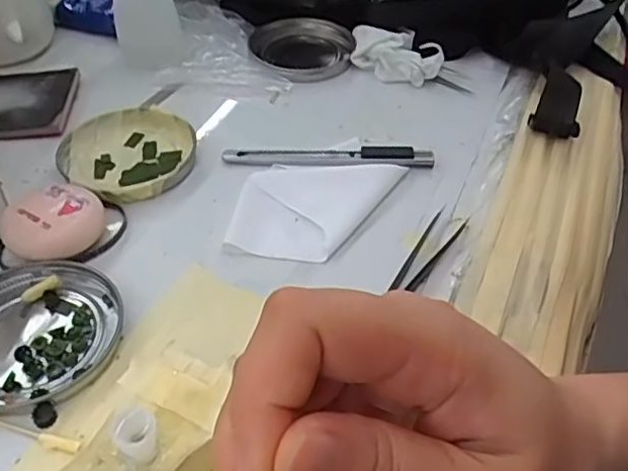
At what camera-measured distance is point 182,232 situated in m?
0.341

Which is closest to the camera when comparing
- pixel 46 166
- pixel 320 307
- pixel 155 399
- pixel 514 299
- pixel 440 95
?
pixel 320 307

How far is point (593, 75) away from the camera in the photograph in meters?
0.447

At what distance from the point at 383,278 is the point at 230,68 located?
0.214m

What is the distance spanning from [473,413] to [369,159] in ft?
0.777

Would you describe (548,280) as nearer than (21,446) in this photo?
No

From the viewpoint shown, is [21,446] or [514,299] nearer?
[21,446]

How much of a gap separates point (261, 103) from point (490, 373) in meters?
0.315

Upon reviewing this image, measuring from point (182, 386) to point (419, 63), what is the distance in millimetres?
300

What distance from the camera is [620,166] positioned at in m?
0.386

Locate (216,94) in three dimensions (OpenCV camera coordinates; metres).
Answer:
(-0.068, -0.098, 0.440)

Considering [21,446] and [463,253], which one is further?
[463,253]

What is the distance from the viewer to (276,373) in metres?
0.137

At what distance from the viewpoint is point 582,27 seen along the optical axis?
456 mm

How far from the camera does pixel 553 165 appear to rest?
37.4 centimetres

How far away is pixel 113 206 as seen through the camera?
0.349m

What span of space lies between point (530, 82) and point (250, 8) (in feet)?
0.735

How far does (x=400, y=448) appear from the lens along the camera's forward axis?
14.7cm

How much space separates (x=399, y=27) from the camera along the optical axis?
18.33 inches

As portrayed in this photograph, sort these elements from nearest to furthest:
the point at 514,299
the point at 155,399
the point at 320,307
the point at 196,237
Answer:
the point at 320,307, the point at 155,399, the point at 514,299, the point at 196,237

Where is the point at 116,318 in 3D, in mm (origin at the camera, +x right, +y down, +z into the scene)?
(-93, 39, 299)

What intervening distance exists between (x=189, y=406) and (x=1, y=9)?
1.069ft

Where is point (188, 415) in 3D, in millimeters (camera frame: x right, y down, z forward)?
(-45, 65, 228)
